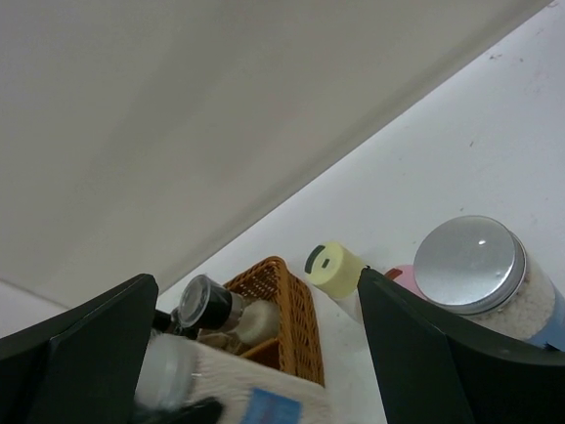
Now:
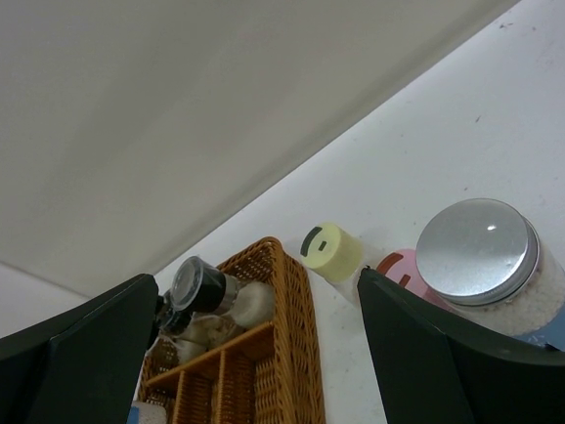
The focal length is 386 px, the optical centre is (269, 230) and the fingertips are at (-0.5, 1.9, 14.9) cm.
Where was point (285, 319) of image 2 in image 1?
[290, 336]
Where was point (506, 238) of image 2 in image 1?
[495, 252]
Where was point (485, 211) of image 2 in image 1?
[476, 227]
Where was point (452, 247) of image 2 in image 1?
[446, 261]
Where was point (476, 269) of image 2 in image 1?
[469, 280]
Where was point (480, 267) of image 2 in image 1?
[472, 278]
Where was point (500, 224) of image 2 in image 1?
[489, 239]
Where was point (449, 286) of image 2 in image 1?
[444, 297]
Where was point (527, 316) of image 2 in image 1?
[518, 324]
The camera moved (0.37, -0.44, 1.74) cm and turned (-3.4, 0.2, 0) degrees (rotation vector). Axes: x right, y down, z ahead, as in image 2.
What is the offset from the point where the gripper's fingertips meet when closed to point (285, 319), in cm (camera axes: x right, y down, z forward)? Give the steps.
In image 1: (290, 336)
Lens distortion: small
With the camera's turn undone = (290, 336) rotated by (3.4, -0.2, 0) degrees = (288, 312)
Shift in y = 312 - 319 = -7 px, too small to triangulate
Depth ≈ 40.1 cm
Right of the camera ≈ 1.7 cm
Down from the camera ≈ 9.4 cm
From the fingertips = (right, down, depth) - fingertips = (1.7, 9.4, 40.1) - (-0.5, 1.9, 14.9) = (2.2, 7.5, 25.2) cm
If I closed now, would that point be between the fingertips? no
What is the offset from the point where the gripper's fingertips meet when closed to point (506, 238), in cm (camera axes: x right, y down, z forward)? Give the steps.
In image 1: (495, 252)
Lens distortion: small
With the camera's turn undone = (495, 252) rotated by (3.4, -0.2, 0) degrees = (493, 229)
Shift in x = 493 - 506 = -13 px
Pixels from centre = 493 - 269 = 224 px
Depth = (focal length · move right - pixels from centre · move ahead) / shift = (386 · 0.37 - 224 · 1.74) / (-13) = (142.82 - 389.76) / (-13) = -246.94 / (-13) = 19.0 cm
Right of the camera = (x - centre x) · depth / focal length = (506 - 269) · 19.0 / 386 = 11.7 cm
Down from the camera = (y - centre y) · depth / focal length = (238 - 230) · 19.0 / 386 = 0.4 cm
From the fingertips = (right, down, depth) - fingertips = (11.7, 0.4, 19.0) - (-0.5, 1.9, 14.9) = (12.2, -1.5, 4.1) cm
If I closed now, would that point be between the fingertips? no
